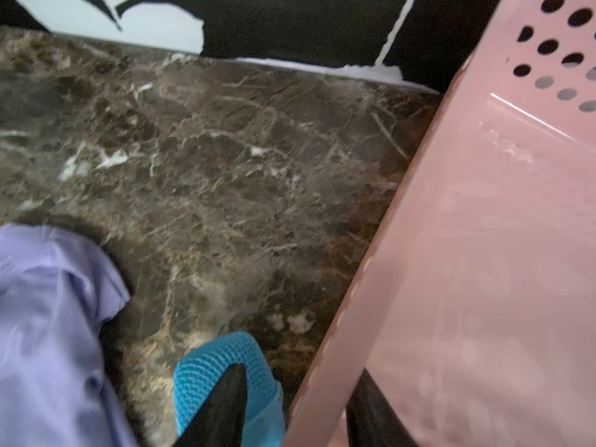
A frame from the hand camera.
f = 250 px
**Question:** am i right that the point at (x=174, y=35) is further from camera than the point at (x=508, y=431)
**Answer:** Yes

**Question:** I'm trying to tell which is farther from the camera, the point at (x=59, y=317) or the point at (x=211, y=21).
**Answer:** The point at (x=211, y=21)

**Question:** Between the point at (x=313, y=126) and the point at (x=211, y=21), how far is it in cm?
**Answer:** 10.5 cm

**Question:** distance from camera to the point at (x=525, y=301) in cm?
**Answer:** 15.6 cm

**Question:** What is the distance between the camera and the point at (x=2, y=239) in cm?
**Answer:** 14.2 cm

